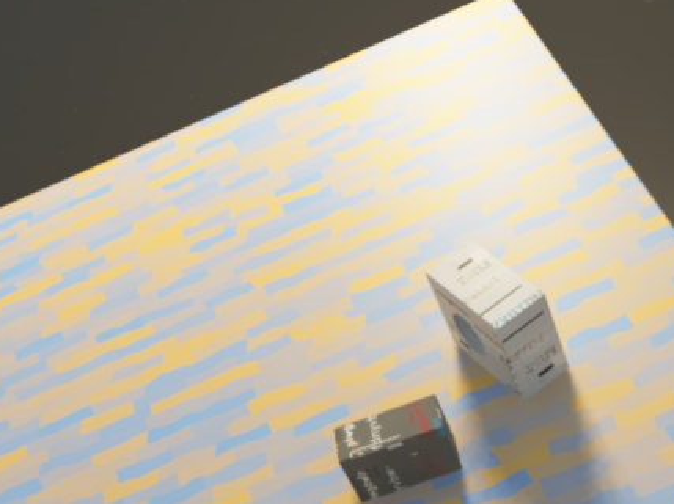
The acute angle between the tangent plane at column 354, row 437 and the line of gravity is 90°.
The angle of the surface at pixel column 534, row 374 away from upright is 0°.
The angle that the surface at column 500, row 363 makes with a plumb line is 0°.
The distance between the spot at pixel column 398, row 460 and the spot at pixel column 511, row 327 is 14.1 cm.
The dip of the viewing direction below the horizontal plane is 38°.
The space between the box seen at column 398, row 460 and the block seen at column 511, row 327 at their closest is 6.4 cm.
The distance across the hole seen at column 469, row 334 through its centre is 4.5 cm.
